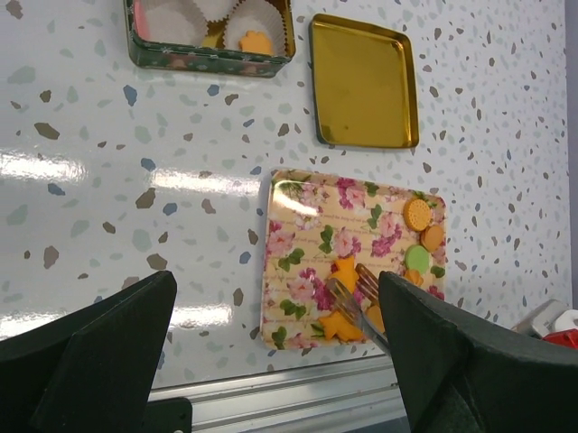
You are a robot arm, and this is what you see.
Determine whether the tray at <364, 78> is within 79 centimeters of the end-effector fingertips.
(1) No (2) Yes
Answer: 2
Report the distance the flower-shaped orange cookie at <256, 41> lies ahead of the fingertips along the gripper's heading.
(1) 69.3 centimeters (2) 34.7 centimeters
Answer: 2
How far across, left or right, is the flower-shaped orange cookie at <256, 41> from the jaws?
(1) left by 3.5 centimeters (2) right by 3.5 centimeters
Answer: 1
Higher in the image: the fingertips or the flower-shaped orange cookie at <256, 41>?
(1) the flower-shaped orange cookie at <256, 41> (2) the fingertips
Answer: 1
